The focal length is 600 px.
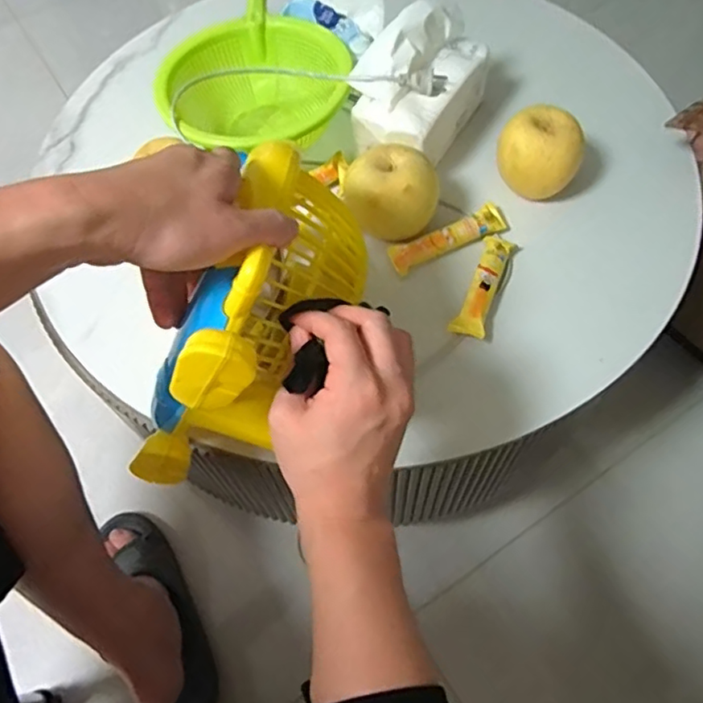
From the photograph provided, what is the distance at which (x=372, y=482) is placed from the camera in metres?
0.37

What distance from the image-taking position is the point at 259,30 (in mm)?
736

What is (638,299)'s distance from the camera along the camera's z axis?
612 millimetres

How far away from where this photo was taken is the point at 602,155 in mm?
689

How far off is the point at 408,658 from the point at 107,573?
0.40 m

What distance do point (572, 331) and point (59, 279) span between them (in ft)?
1.71

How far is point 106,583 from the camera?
606mm

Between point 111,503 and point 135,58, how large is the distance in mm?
638

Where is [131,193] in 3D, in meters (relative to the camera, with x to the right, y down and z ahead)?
(-0.113, -0.081, 0.306)

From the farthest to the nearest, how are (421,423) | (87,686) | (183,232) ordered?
(87,686) > (421,423) > (183,232)

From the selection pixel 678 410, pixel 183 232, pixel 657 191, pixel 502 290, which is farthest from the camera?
pixel 678 410

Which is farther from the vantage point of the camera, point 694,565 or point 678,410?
point 678,410

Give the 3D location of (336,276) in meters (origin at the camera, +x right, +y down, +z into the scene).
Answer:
(-0.011, -0.057, 0.456)

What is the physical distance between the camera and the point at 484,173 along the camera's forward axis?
703 mm

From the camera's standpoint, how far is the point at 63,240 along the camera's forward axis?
0.929ft

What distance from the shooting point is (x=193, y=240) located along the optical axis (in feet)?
1.06

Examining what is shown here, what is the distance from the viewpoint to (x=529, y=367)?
1.908 feet

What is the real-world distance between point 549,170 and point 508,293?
13.4 centimetres

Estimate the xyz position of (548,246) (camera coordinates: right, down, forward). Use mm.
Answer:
(216, -115, 658)

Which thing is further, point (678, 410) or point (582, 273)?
point (678, 410)

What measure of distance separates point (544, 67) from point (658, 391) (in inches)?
19.80

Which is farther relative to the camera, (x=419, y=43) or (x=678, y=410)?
(x=678, y=410)

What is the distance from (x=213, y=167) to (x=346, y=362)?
0.14 m
